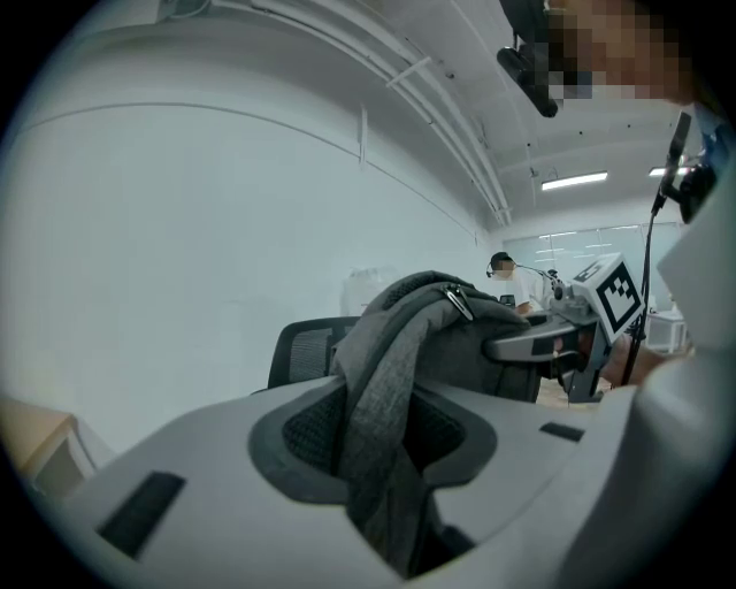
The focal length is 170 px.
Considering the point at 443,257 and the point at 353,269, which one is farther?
the point at 443,257

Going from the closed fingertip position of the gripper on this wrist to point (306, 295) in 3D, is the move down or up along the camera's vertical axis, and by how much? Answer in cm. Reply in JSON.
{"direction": "up", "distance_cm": 5.2}

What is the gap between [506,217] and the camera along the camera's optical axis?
2853 mm

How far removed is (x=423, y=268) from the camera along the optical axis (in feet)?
4.508

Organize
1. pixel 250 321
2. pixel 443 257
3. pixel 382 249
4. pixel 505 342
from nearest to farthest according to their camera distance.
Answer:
pixel 505 342 < pixel 250 321 < pixel 382 249 < pixel 443 257

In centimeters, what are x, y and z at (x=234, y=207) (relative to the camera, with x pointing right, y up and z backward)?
(-52.8, 33.9, -53.1)

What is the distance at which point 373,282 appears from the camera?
734 millimetres

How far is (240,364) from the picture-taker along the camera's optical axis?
54.5 centimetres

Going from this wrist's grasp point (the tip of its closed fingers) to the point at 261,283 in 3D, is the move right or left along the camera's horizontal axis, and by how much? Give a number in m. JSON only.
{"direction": "left", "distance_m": 0.432}

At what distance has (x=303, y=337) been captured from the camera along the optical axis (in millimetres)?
365

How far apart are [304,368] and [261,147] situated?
0.932 meters

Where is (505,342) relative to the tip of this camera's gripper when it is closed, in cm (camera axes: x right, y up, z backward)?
(12.4, 0.7, -3.2)

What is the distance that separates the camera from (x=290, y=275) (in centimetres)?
69.1

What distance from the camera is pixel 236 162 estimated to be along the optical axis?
0.512m

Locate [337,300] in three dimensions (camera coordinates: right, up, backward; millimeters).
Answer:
(-161, -30, -845)

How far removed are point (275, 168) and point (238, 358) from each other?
32.29 inches

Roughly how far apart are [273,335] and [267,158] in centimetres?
78.8

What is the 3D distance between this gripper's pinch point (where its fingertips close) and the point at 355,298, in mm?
656

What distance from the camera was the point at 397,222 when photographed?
117.2cm

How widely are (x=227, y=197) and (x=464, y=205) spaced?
9.408ft

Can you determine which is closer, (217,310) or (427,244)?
(217,310)

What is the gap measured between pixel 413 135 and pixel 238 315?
2266mm

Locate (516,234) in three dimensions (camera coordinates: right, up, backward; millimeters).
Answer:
(3186, 1322, -3009)

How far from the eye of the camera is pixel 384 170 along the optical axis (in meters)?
1.117

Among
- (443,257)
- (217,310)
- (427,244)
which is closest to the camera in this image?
(217,310)

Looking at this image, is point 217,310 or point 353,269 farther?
point 353,269

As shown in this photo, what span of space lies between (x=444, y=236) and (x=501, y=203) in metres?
1.812
